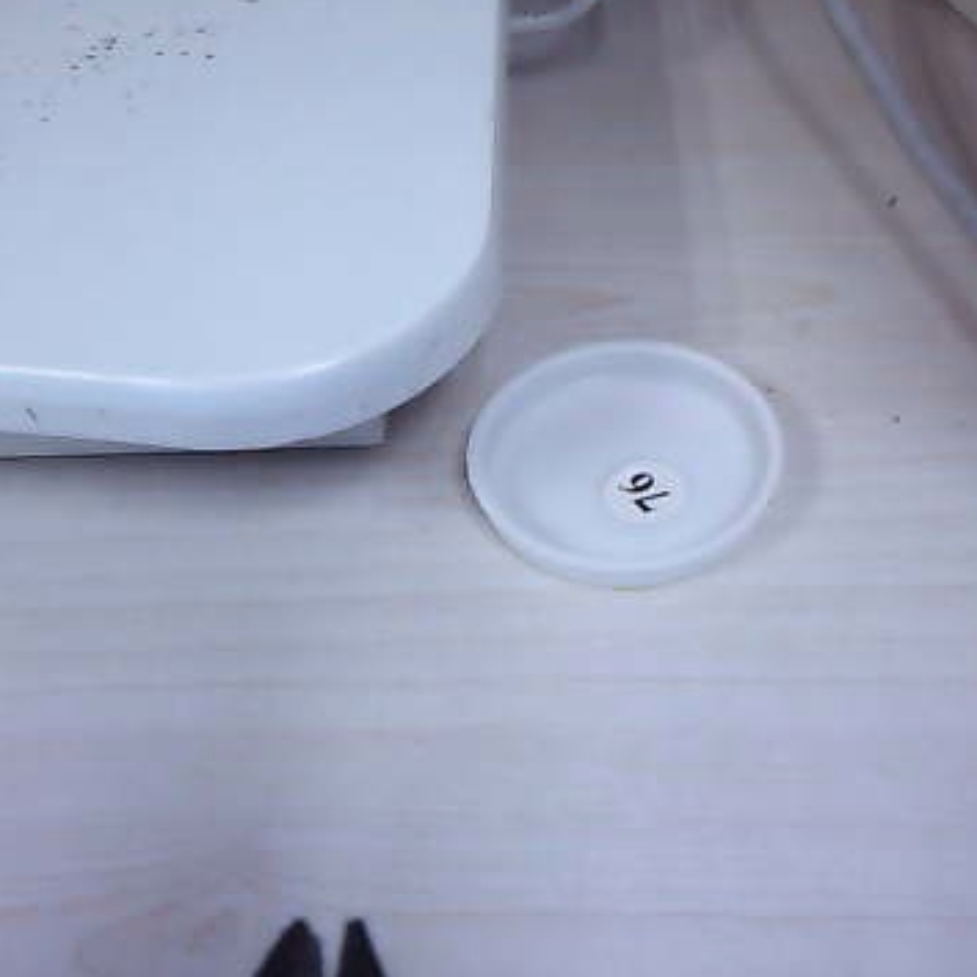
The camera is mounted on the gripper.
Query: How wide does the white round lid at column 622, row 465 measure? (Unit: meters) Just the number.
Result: 0.070
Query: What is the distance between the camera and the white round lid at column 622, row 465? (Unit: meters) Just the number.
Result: 0.280
